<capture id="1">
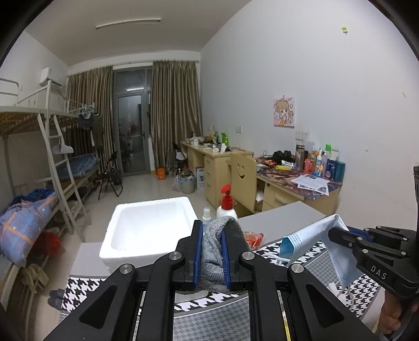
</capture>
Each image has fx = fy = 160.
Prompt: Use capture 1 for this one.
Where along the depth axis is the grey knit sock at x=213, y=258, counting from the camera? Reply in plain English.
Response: It's about 0.09 m away.

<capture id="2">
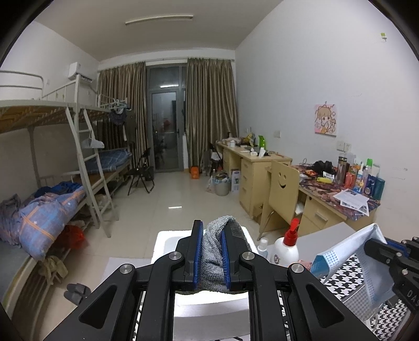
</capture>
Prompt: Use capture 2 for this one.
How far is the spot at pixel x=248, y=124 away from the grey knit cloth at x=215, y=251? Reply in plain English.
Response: About 3.29 m, straight-line.

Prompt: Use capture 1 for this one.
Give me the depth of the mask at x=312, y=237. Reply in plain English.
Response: Somewhere near 0.13 m.

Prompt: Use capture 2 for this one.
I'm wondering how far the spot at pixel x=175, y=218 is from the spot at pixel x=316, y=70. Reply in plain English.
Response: 2.39 m or so.

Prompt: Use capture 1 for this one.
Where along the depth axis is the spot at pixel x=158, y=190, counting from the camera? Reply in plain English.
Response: The camera is 2.78 m from the spot at pixel x=158, y=190.

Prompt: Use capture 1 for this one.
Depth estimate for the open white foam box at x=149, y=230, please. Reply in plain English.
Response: It's roughly 0.35 m from the lens.

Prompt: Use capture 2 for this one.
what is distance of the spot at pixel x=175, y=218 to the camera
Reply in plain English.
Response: About 1.97 m from the camera.

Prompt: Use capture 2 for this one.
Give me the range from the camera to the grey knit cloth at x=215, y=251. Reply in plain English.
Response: Depth: 0.09 m.

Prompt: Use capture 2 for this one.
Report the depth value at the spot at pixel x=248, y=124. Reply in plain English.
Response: Maybe 3.06 m.

